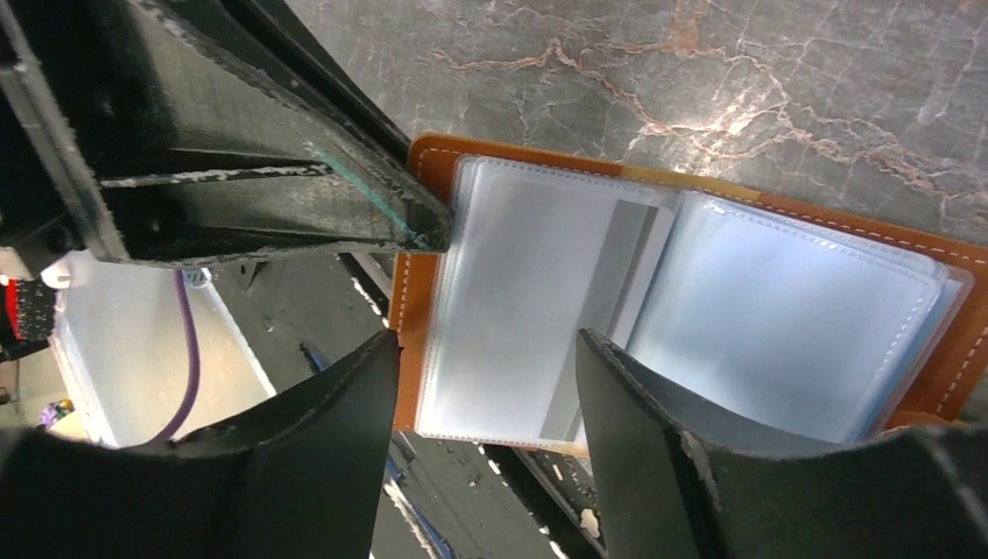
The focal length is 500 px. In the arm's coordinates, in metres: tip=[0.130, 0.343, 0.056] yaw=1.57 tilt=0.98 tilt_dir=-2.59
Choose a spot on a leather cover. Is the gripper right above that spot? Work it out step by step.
Leather cover: pixel (948, 377)
Spot straight below the gripper: (487, 339)
Offset right in the picture ≈ 0.106 m
Offset up in the picture ≈ -0.003 m
Picture right, in the arm's axes = (cos(yaw), sin(yaw)) = (cos(1.57), sin(1.57)) = (0.001, 1.000)
Picture up, in the arm's axes = (-sin(yaw), cos(yaw)) = (-1.000, 0.001)
Move = offset right * picture right + offset up * picture up = 0.106 * (0.001, 1.000) + (-0.003) * (-1.000, 0.001) = (0.003, 0.106) m
New position = tip + move = (0.130, 0.343) + (0.003, 0.106) = (0.133, 0.449) m
Length of the move = sqrt(0.003^2 + 0.106^2) = 0.106 m
Lined up (within 0.02 m)? 0.106 >= 0.02, so no
